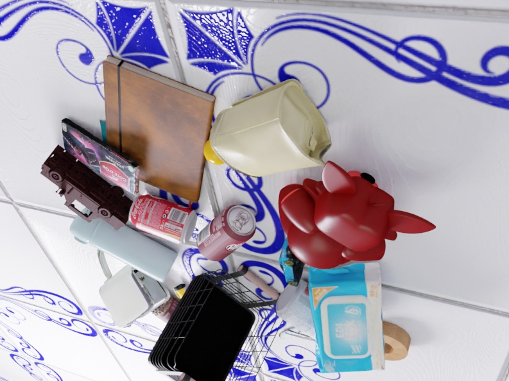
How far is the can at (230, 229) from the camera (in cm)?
96.9
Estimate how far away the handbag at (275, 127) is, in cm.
74.9
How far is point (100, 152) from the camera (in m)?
0.942
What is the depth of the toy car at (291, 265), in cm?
97.4
